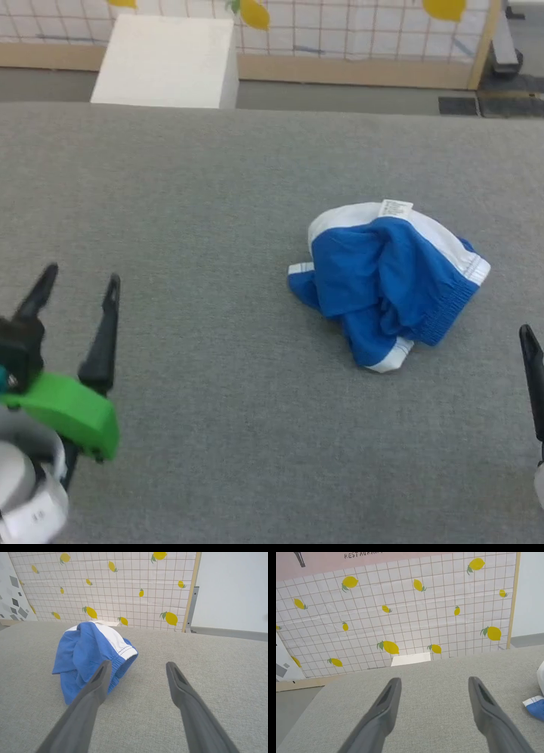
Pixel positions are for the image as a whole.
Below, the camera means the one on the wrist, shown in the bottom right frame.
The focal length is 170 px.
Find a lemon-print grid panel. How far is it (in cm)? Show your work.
Pixel: (400, 621)
Edges: (277, 631), (512, 595)
Size in pixels = sqrt((512 - 277)^2 + (631 - 595)^2) = 238 px
Physical size: about 120.6 cm
Distance from the camera = focal length * physical size / size in pixels = 170 * 120.6 / 238 = 86.1 cm
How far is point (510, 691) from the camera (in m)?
0.318
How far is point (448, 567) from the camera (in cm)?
75.2
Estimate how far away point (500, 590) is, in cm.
81.1
